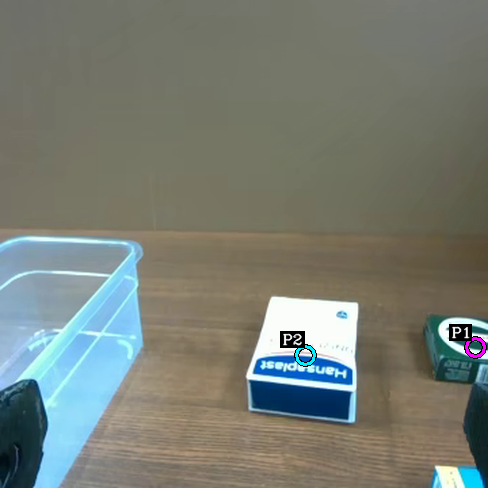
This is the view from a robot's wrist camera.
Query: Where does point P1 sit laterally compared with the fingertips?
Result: About 0.168 meters right.
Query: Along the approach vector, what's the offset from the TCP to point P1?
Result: Roughly 0.218 meters.
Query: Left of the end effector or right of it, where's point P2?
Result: Looks like right.
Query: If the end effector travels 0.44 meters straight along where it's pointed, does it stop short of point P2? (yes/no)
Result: no
